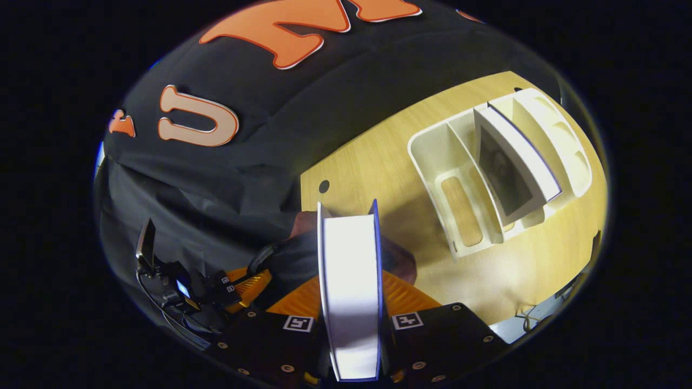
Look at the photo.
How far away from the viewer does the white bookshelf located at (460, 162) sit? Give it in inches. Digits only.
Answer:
12.6
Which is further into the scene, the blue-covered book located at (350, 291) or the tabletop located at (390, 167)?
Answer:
tabletop
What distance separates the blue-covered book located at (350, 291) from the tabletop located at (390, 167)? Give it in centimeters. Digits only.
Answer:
44.9
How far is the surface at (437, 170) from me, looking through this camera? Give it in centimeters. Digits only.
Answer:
34.8
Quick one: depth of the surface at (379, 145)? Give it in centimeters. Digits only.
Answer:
53.4
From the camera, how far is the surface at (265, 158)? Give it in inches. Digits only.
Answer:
22.8
